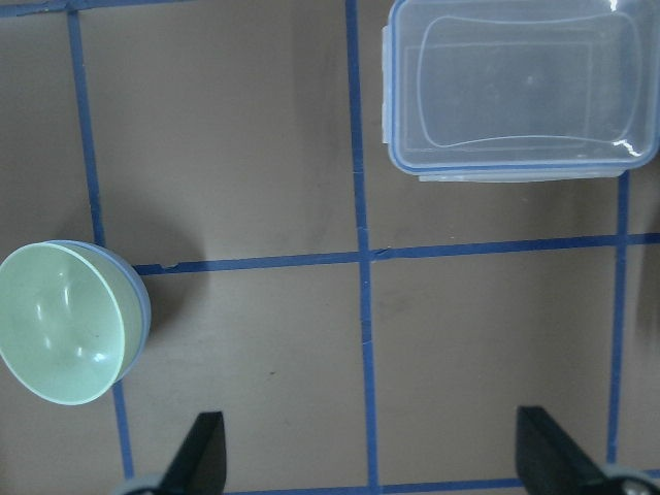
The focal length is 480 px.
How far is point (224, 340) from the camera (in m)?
0.462
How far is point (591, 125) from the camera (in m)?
0.357
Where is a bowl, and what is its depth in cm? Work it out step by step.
Location: (74, 303)
Edges: (75, 241), (75, 403)
Apparent span = 403 − 241 = 162 px
Physical span ≈ 14.1 cm
Depth = focal length × physical span ÷ apparent span = 480 × 14.1 ÷ 162 = 41.8 cm
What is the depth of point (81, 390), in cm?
41.9
